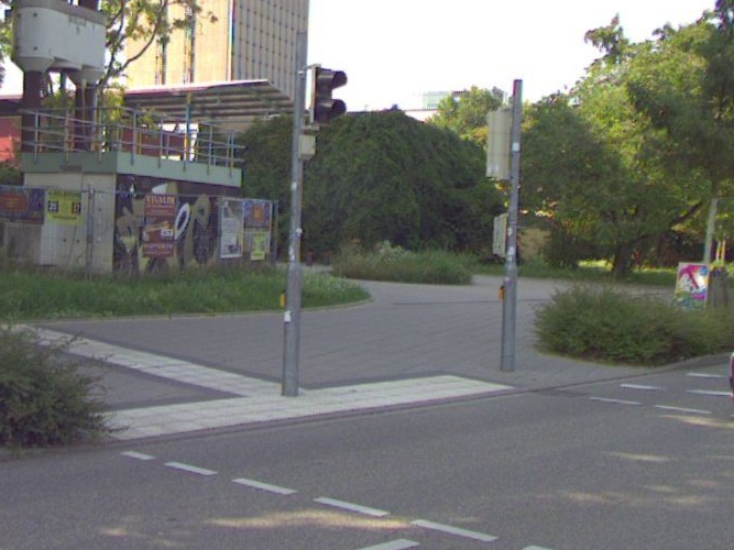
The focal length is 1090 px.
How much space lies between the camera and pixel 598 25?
5547 centimetres

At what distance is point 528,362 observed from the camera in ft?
48.0

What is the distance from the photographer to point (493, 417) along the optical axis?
33.8 ft

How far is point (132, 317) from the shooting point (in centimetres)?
1605

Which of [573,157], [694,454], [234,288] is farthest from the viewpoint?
[573,157]

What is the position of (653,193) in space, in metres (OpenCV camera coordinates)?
(8.64, -2.48, 36.78)

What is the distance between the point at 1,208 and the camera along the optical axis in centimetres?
2032

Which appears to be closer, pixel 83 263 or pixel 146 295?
pixel 146 295

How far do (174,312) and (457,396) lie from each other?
677cm

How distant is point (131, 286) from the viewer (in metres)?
18.5

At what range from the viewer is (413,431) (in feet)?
30.1

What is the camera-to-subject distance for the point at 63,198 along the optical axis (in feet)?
64.6

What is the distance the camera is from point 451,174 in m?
47.3

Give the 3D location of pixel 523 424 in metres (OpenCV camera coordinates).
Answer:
(1.29, 1.24, 10.02)

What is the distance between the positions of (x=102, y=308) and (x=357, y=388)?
6597mm

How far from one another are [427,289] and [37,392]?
1946 cm

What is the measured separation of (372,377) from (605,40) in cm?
4735

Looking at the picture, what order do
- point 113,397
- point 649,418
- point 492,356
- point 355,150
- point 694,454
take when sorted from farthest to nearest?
1. point 355,150
2. point 492,356
3. point 649,418
4. point 113,397
5. point 694,454

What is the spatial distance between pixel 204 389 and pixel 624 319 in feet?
24.7

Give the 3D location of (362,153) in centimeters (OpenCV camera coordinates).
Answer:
(-25, -445, 4244)

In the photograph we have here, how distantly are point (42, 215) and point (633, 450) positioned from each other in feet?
45.3

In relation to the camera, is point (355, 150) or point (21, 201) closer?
point (21, 201)

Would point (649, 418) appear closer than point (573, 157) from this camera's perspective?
Yes
